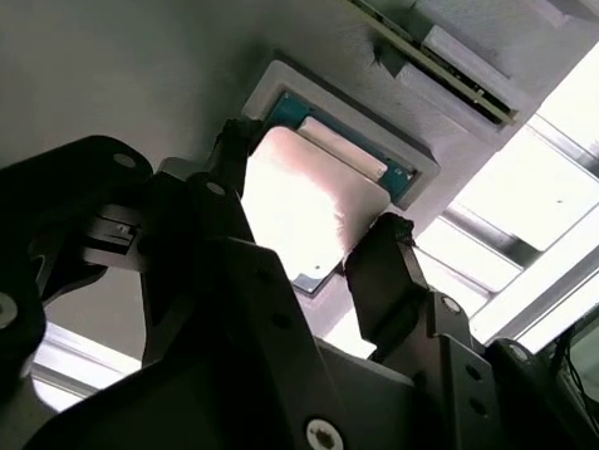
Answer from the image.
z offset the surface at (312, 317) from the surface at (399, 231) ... 4.6 centimetres
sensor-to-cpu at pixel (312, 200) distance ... 14.8 centimetres
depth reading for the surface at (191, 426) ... 6.4 centimetres
